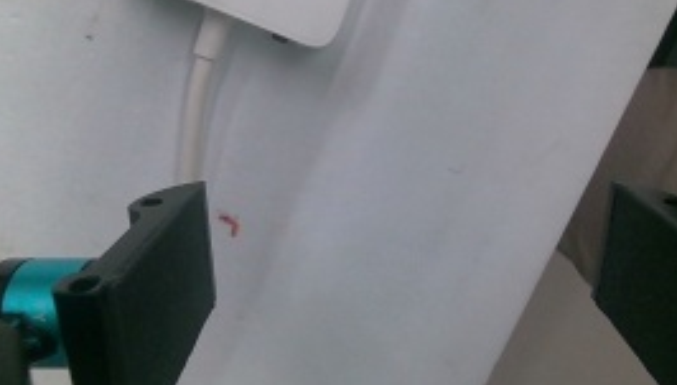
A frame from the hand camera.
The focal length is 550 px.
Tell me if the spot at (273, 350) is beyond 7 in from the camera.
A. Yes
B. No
A
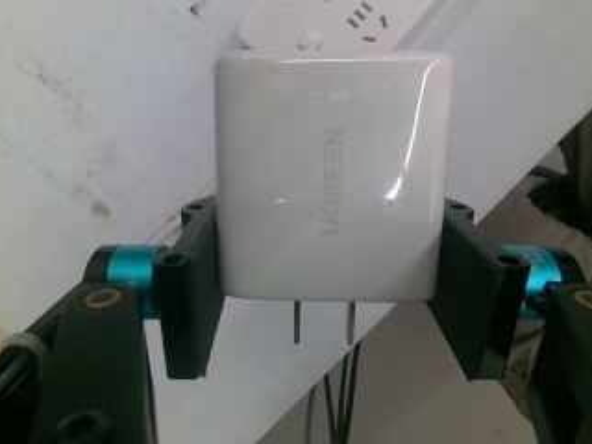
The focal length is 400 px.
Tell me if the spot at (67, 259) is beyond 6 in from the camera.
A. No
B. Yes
B
